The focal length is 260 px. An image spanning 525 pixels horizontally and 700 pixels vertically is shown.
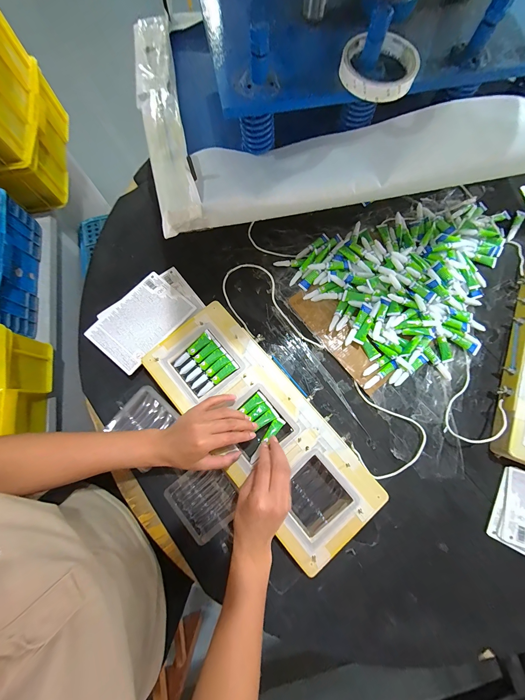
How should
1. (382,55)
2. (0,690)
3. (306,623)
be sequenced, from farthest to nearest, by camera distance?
(306,623), (382,55), (0,690)

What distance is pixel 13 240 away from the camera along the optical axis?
0.650 metres

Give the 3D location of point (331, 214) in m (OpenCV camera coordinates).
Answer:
(0.144, -0.282, 0.543)

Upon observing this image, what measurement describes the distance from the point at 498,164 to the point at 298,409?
484mm

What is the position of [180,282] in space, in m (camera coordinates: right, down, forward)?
(-0.161, -0.132, 0.510)

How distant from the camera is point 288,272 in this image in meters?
0.510

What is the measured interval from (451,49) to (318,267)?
310 millimetres

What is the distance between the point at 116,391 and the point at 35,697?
355mm

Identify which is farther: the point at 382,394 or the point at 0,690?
the point at 382,394

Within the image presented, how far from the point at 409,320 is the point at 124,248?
564 mm

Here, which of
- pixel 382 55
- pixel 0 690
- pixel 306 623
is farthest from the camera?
pixel 306 623

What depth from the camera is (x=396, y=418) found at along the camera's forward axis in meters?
0.458

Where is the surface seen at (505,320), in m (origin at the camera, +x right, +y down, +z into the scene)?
(0.461, -0.056, 0.495)

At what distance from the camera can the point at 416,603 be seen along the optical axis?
0.404m

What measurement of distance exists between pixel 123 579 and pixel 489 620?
54.6 centimetres

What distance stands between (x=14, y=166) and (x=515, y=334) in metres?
1.147

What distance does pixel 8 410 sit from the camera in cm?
53.2

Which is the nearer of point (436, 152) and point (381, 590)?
point (436, 152)

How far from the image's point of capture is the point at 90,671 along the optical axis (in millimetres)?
201

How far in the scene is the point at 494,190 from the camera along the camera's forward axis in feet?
1.808

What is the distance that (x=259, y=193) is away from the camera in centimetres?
37.1

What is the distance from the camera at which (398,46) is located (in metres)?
0.318

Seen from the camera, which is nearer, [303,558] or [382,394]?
[303,558]
